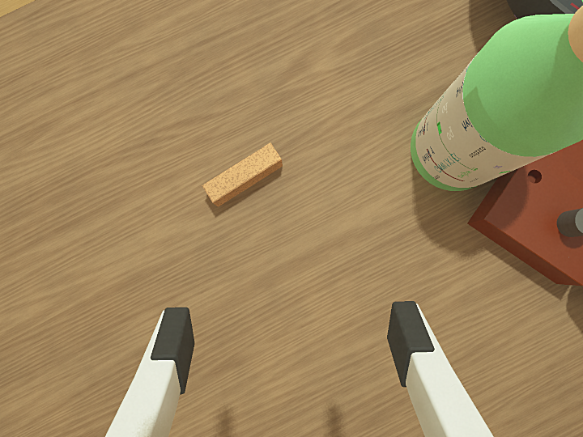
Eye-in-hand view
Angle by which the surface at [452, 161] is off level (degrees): 90 deg
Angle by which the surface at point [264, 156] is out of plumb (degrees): 90 deg
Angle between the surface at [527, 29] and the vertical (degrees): 30 deg
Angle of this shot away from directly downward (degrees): 6 deg
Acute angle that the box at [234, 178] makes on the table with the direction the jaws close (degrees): 31 deg
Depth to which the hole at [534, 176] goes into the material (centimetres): 0.8 centimetres
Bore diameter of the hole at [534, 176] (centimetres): 1.0 centimetres
